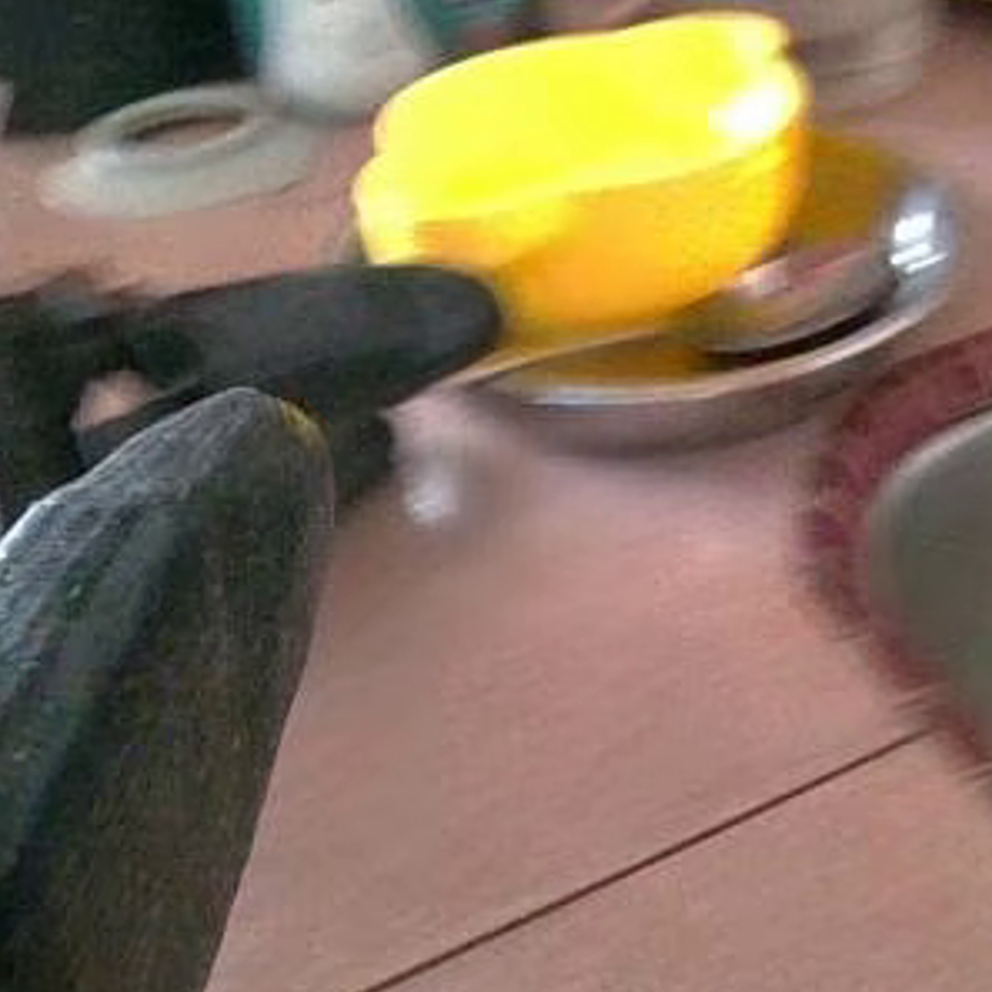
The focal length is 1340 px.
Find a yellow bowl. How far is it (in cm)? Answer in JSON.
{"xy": [642, 218], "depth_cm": 31.1}
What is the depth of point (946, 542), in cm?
34.2
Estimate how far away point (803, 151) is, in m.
0.339
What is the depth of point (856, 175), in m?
0.354
